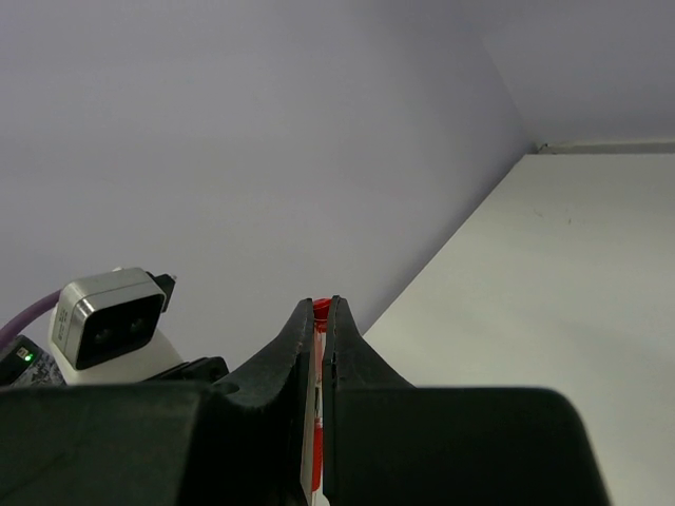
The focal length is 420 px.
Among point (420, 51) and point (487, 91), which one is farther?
point (487, 91)

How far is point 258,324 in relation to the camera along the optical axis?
2.063ft

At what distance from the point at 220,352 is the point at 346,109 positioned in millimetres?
401

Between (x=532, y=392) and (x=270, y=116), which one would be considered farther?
(x=270, y=116)

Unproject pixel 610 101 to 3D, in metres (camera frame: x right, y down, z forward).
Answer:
(0.386, -0.221, 0.589)

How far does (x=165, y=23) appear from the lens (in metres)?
0.494

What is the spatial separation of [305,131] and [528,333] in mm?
394

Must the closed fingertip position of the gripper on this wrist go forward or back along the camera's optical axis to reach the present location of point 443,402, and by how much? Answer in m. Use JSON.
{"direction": "back", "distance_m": 0.116}

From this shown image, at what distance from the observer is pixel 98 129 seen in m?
0.490

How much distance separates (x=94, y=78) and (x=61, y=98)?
0.043 metres

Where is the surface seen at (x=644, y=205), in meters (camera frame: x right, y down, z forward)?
(0.374, -0.063, 0.505)

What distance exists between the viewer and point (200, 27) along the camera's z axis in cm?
51.1

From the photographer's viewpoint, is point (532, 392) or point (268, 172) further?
point (268, 172)

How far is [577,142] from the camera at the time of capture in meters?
0.686

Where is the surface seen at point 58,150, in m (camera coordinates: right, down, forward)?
(-0.326, -0.123, 0.478)

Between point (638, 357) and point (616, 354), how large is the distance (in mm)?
18

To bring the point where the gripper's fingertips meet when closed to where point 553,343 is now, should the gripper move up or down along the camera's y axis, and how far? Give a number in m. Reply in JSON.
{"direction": "down", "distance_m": 0.076}

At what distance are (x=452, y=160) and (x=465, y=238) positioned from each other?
13.3cm

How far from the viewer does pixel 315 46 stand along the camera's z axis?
57.0 cm

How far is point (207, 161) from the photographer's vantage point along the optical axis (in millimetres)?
548

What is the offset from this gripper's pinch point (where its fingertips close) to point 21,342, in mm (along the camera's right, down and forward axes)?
(-172, 29, 80)

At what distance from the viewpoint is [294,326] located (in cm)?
11.6

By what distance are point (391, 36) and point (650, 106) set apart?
365 mm

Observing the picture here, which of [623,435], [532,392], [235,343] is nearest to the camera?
[532,392]

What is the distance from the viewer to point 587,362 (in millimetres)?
414

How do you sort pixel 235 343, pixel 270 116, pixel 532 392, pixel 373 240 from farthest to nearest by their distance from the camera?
1. pixel 373 240
2. pixel 235 343
3. pixel 270 116
4. pixel 532 392

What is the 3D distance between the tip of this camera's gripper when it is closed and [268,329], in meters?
0.506
